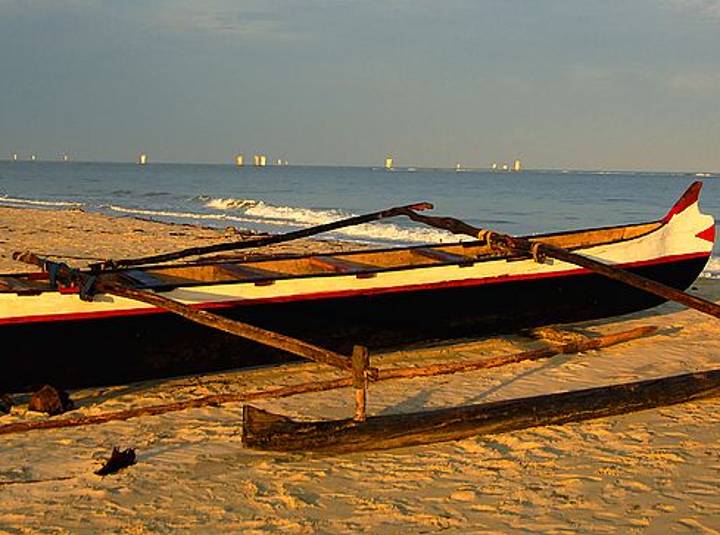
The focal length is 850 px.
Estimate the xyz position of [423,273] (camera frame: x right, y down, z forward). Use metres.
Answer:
(0.59, 0.05, 8.12)

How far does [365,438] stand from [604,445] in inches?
65.5

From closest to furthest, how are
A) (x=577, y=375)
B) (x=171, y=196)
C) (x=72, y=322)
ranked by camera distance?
(x=72, y=322)
(x=577, y=375)
(x=171, y=196)

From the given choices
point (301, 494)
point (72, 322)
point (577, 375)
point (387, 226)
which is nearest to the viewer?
point (301, 494)

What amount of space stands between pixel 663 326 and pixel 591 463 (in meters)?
5.43

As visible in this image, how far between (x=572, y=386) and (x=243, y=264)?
127 inches

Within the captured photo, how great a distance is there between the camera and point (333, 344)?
7741 mm

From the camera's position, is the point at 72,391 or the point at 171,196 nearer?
the point at 72,391

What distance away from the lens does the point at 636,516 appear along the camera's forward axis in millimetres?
4707

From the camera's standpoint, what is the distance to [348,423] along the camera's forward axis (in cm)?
547

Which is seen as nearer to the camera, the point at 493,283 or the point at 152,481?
the point at 152,481

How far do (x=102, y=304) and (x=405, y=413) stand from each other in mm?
2501

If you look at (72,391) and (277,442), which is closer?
(277,442)

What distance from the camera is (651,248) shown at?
398 inches

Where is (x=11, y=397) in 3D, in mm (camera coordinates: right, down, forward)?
(-2707, 1006, 6506)

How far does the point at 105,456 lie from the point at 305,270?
3.46m

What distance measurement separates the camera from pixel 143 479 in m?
5.02

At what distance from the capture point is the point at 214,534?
4289mm

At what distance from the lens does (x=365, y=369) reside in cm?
582

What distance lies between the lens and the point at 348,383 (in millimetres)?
7509

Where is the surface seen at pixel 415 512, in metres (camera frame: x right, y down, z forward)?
(0.29, 1.30, 4.66)

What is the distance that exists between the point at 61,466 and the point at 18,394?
1673 millimetres

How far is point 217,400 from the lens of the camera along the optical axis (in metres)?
6.65
